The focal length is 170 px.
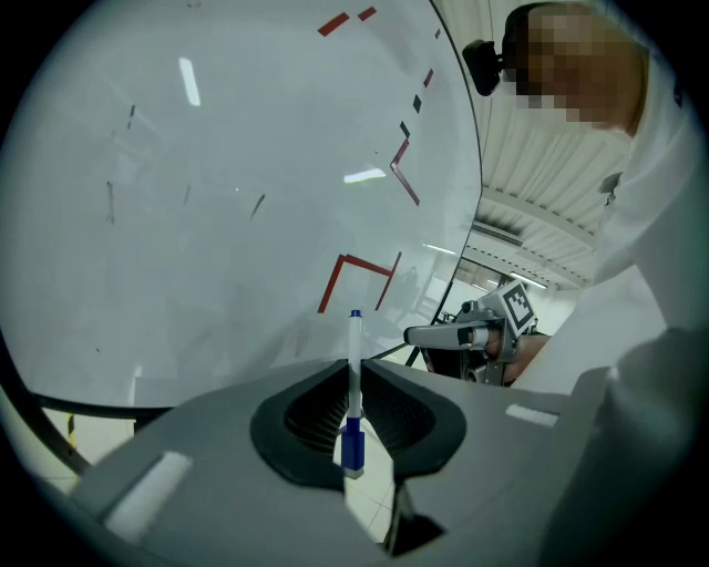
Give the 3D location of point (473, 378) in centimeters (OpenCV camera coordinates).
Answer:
(16.2, 13.7, 18.3)

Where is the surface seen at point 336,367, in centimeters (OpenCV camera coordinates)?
(-1.3, 5.5, 9.7)

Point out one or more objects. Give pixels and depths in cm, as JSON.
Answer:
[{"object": "single marker", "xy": [355, 338], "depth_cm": 11.1}]

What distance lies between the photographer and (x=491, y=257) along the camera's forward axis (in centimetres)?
379.8

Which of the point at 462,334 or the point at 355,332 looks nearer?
the point at 355,332

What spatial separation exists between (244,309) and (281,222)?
89 mm

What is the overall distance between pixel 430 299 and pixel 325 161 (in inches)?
23.66

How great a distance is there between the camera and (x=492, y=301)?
199 millimetres

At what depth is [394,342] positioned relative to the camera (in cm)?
50.4

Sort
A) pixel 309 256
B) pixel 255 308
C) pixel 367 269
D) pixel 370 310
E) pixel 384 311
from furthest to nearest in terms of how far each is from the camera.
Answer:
pixel 384 311 → pixel 370 310 → pixel 367 269 → pixel 309 256 → pixel 255 308

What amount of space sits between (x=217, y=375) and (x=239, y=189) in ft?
0.608

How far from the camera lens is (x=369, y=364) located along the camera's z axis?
3.90 inches

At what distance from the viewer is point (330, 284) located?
210mm

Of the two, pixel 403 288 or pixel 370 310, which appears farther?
pixel 403 288

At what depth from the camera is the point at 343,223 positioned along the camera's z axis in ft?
0.616

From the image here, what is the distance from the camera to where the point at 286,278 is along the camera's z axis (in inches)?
6.35

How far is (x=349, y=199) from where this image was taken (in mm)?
180

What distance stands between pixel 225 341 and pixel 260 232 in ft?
0.367
